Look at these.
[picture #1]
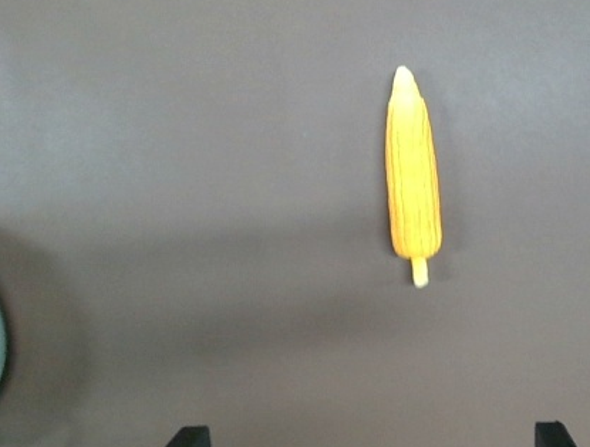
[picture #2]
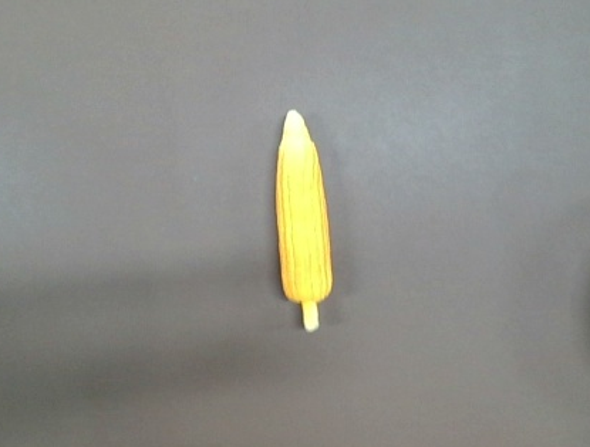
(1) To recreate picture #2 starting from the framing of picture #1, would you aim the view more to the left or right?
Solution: Right.
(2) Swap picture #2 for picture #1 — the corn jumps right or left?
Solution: Right.
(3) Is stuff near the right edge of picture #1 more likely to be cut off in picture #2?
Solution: No.
